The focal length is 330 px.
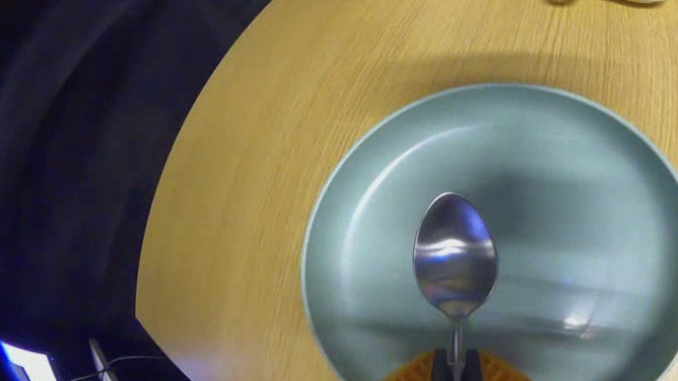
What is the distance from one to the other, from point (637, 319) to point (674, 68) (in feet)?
0.618

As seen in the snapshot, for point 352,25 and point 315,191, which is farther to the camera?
point 352,25

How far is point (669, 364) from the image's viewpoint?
65 millimetres

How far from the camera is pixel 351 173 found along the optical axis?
0.191 m

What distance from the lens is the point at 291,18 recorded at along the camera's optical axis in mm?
412

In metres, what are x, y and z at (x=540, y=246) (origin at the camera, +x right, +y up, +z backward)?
(0.094, -0.030, -0.134)

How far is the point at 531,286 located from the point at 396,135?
0.119 meters

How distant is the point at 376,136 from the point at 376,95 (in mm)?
70

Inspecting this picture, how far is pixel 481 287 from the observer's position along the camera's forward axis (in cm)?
12.9

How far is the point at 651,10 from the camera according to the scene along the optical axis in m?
0.139

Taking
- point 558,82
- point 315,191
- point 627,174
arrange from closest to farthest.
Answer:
point 627,174 → point 558,82 → point 315,191

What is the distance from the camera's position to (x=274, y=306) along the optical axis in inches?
8.76

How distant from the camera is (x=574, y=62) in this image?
16.2 centimetres

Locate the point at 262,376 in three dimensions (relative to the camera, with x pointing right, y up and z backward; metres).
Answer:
(-0.072, -0.153, -0.213)

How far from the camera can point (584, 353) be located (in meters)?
0.102

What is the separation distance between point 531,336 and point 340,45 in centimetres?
31.8

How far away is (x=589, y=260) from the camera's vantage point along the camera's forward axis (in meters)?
0.117

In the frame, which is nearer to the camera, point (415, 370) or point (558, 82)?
point (415, 370)

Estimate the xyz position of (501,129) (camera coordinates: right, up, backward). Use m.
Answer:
(0.086, 0.041, -0.164)

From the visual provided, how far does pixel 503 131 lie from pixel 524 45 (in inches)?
3.68

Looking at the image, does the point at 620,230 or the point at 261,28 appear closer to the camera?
the point at 620,230

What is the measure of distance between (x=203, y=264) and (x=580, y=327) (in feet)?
0.979

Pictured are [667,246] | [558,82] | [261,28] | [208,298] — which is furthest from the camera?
[261,28]
